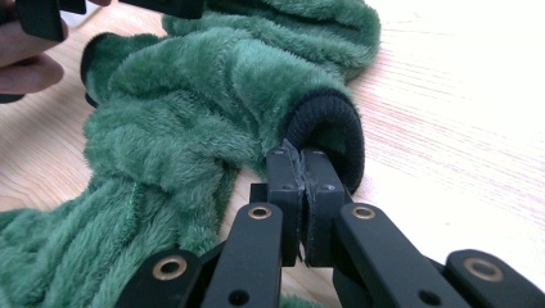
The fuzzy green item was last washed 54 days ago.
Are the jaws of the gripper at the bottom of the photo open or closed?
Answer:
Closed, or nearly so.
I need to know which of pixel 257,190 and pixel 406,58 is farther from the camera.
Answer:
Pixel 406,58
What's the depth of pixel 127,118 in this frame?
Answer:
13.4 cm
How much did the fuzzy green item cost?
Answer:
Can't tell from the photo.
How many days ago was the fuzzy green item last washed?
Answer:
It was last washed 54 days ago.
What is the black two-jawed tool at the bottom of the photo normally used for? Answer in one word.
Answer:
Gripping
